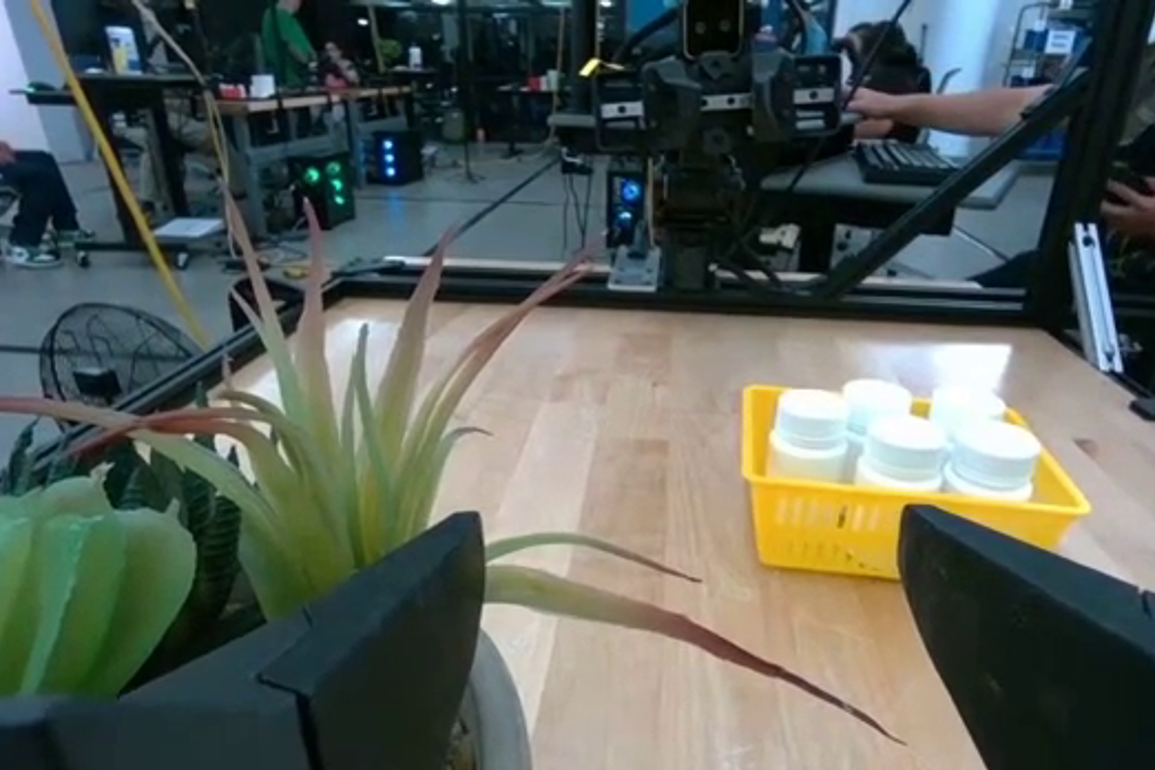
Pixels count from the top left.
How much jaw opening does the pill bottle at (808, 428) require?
About 3.4 centimetres
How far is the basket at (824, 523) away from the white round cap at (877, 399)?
About 7.5 centimetres
